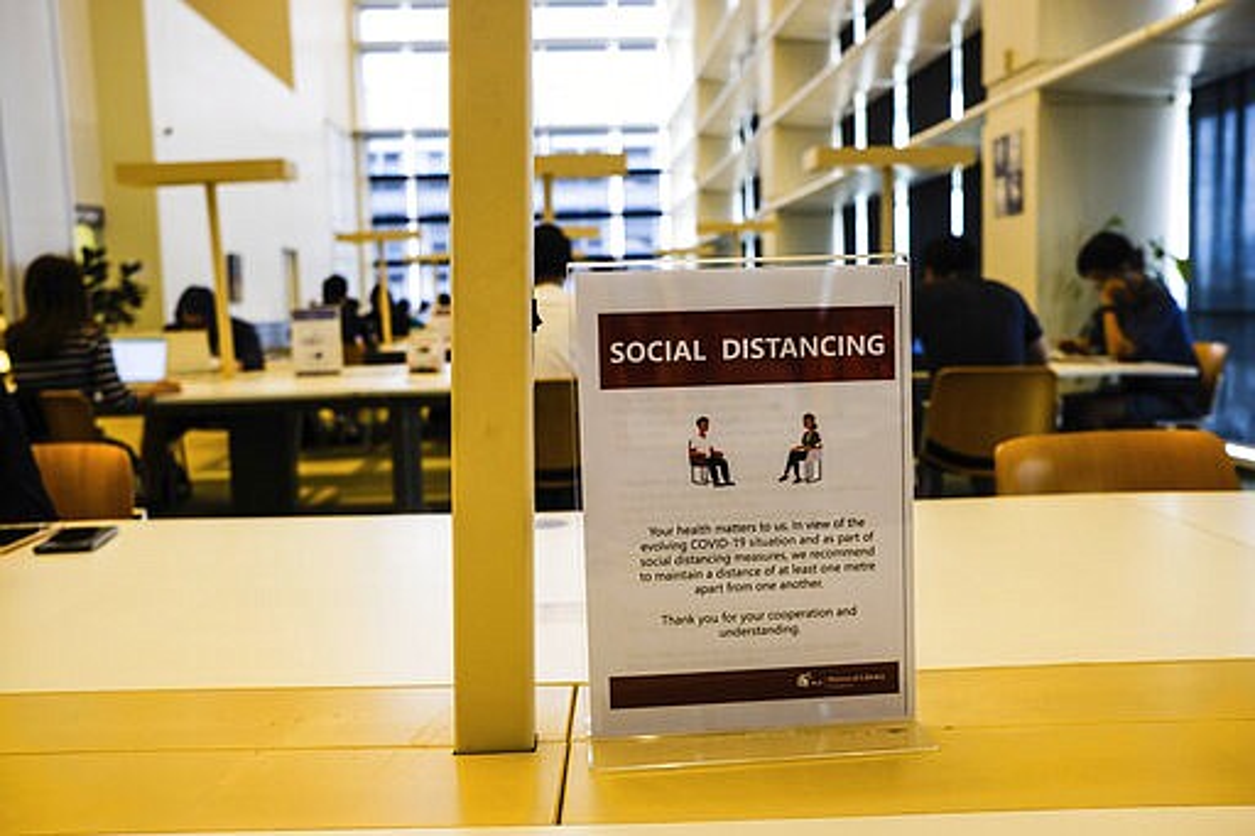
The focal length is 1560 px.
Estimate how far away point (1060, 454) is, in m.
2.516
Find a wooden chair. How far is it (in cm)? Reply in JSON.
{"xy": [1116, 462], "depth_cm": 252.8}
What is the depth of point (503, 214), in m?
1.424
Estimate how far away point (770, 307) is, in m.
1.470
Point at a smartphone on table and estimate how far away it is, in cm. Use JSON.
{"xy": [77, 540], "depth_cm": 207.1}
